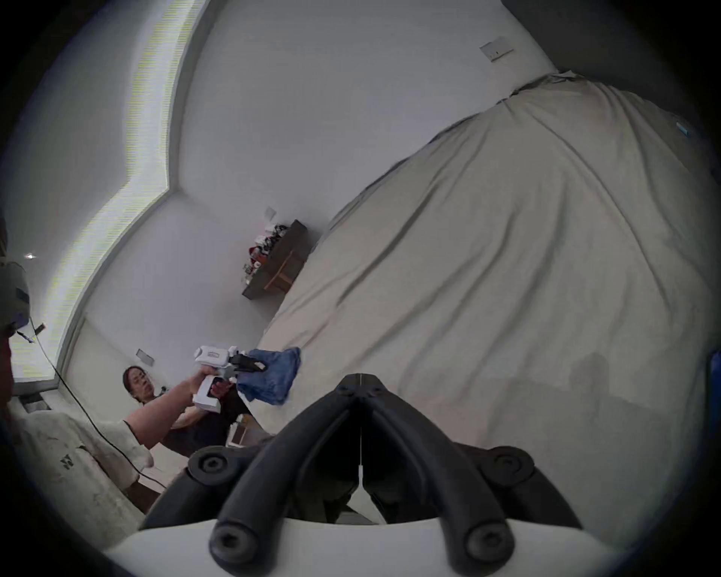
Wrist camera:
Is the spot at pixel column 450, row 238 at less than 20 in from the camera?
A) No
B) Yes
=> B
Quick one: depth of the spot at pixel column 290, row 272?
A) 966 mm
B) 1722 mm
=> B
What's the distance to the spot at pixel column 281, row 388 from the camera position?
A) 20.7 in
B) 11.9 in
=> A
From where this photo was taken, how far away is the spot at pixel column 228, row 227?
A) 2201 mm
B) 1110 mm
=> A
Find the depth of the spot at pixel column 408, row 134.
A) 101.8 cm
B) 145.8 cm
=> A
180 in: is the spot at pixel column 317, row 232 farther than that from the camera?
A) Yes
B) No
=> B
